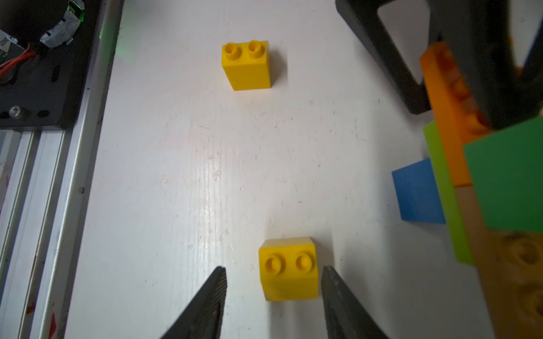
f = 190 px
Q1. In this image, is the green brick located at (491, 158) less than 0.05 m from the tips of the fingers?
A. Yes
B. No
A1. B

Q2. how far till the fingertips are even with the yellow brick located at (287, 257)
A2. 0.4 in

